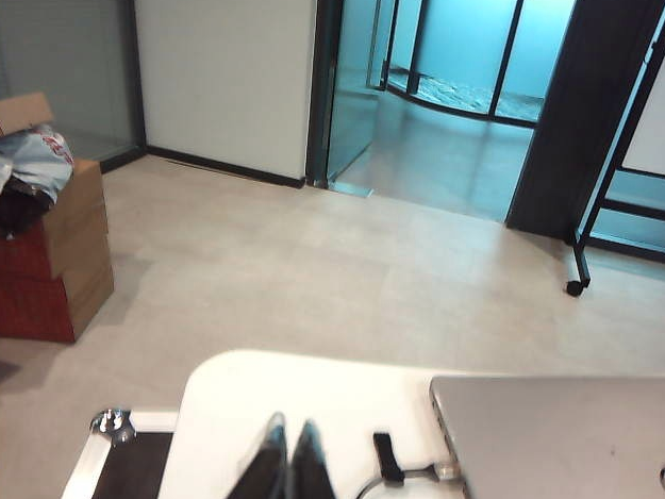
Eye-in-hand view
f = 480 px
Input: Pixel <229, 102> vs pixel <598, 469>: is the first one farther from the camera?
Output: Yes.
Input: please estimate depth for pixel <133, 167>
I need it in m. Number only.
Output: 2.62
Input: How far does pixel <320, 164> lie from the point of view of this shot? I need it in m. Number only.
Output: 2.56
